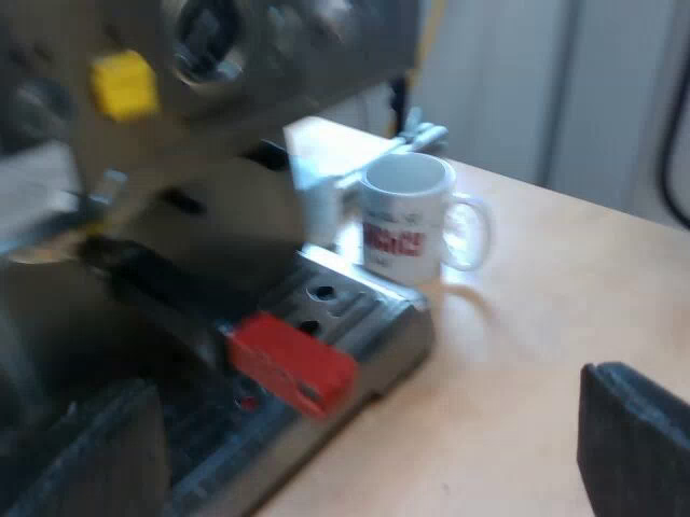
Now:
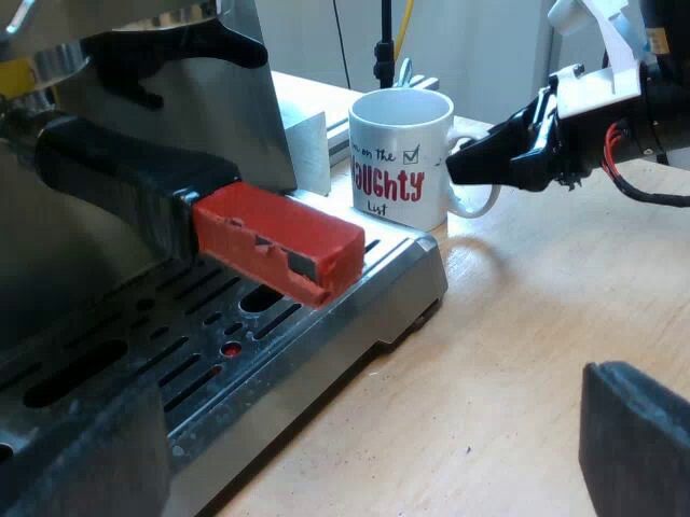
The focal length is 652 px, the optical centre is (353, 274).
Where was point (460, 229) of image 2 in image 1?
[454, 279]
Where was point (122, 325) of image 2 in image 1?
[158, 372]
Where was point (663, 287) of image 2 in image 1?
[628, 344]
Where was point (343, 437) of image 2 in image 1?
[340, 474]
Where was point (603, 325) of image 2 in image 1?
[570, 379]
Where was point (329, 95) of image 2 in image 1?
[343, 134]
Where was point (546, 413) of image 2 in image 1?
[512, 459]
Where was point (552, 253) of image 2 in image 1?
[533, 307]
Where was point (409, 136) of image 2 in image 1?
[411, 202]
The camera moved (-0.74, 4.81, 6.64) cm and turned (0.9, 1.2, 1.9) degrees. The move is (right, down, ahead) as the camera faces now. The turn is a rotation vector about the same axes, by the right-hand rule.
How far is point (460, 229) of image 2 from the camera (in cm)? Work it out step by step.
Same point in image 1: (454, 279)
Lens distortion: small
Corrected for the turn = (454, 279) rotated by (-0.9, -1.2, -1.9) degrees = (440, 286)
Parallax in y = 286 - 229 = 57 px
Pixels from centre = 286 - 274 = 12 px
Depth = (focal length * move down - pixels from centre * move ahead) / parallax = (652 * 4.81 - 12 * 6.64) / 57 = (3136.12 - 79.68) / 57 = 3056.44 / 57 = 53.6 cm
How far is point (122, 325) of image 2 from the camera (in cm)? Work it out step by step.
Same point in image 1: (158, 372)
Lens distortion: small
Corrected for the turn = (158, 372) rotated by (-0.9, -1.2, -1.9) degrees = (146, 390)
Parallax in y = 390 - 325 = 65 px
Pixels from centre = 390 - 274 = 116 px
Depth = (focal length * move down - pixels from centre * move ahead) / parallax = (652 * 4.81 - 116 * 6.64) / 65 = (3136.12 - 770.24) / 65 = 2365.88 / 65 = 36.4 cm
